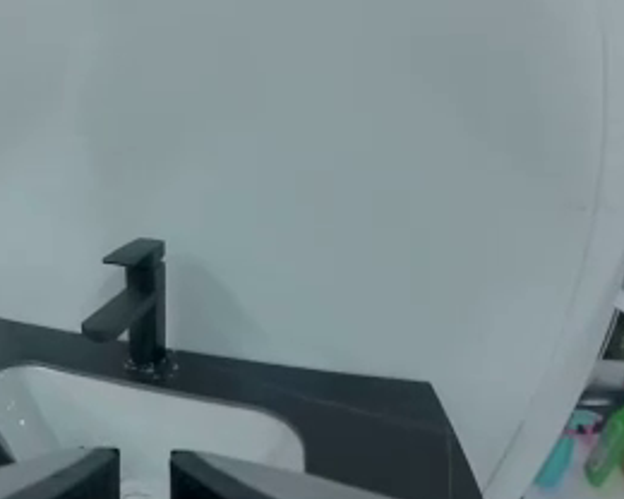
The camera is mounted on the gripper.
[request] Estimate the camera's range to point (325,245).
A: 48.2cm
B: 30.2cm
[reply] A: 48.2cm
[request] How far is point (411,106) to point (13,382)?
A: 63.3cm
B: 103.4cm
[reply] A: 63.3cm
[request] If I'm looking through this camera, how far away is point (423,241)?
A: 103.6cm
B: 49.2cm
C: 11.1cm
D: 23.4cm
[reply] B: 49.2cm
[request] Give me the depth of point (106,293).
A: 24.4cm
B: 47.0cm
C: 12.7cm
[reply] B: 47.0cm
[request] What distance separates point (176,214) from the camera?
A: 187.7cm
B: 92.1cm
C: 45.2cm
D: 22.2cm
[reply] C: 45.2cm
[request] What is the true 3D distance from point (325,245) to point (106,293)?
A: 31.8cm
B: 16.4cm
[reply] A: 31.8cm
